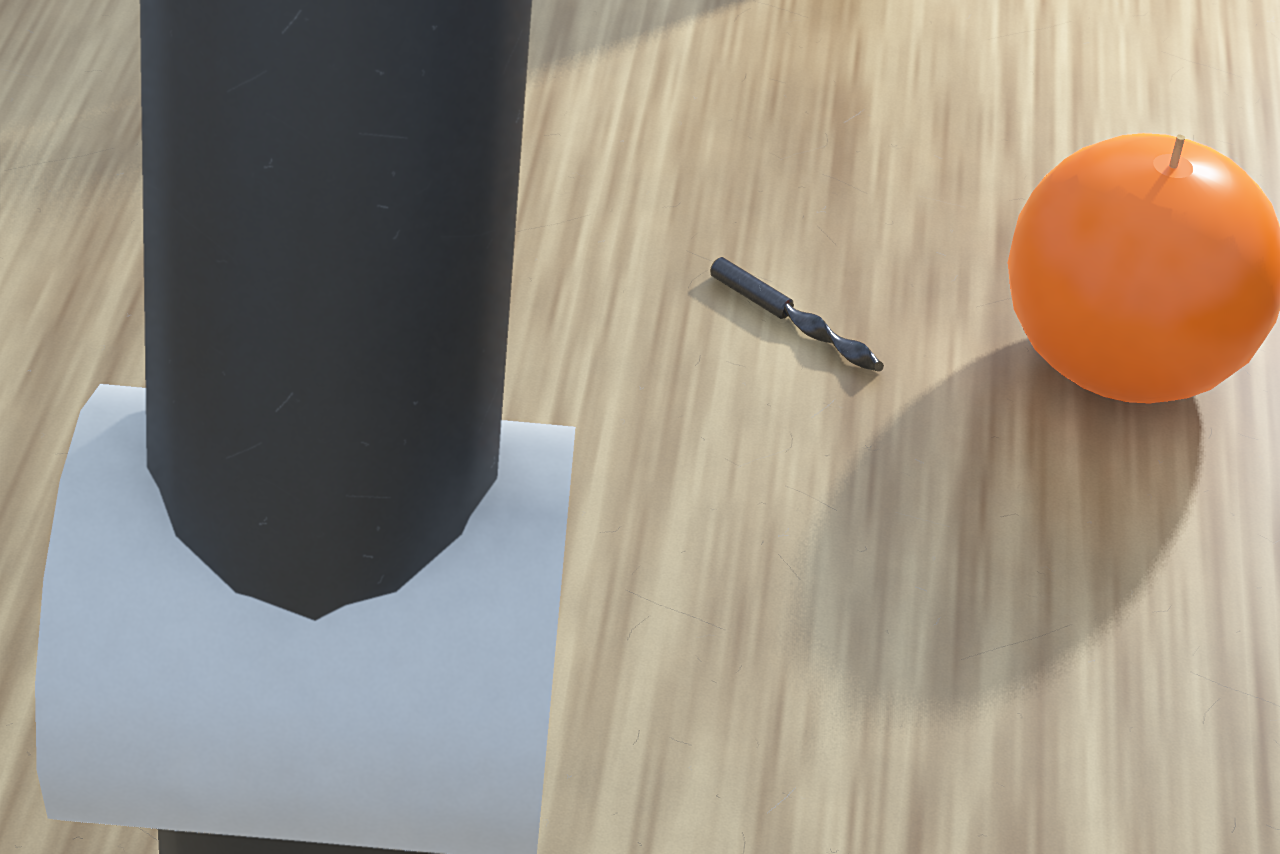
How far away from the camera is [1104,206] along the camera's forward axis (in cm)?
78.1

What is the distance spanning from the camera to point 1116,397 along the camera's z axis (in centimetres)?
80.8

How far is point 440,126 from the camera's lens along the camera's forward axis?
0.41 metres

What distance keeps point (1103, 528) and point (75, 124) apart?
14.10 inches

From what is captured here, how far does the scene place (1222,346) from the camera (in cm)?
78.5

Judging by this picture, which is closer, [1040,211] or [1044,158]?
[1040,211]

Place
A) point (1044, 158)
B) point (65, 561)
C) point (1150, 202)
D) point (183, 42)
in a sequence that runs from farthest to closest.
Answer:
point (1044, 158)
point (1150, 202)
point (65, 561)
point (183, 42)

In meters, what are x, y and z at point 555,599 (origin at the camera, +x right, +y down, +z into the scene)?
(-0.014, 0.029, 0.453)

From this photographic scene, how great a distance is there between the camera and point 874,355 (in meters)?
0.82

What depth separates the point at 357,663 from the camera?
0.45 m

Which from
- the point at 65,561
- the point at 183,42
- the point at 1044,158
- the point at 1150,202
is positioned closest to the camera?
the point at 183,42

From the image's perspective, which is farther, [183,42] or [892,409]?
[892,409]

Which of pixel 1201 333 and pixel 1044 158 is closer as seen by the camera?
pixel 1201 333

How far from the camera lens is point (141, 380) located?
794mm

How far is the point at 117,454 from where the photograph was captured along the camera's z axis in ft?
1.51

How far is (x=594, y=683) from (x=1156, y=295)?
0.20 meters

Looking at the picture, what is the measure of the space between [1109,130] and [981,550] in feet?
0.73

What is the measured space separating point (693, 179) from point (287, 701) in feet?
1.53

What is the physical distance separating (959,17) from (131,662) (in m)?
0.60

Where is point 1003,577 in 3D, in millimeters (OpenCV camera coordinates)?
(102, 42, 762)

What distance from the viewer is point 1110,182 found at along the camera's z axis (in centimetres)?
78.6

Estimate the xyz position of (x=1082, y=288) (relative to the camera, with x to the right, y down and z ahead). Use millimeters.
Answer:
(127, -40, 781)

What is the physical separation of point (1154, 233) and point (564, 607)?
0.20m
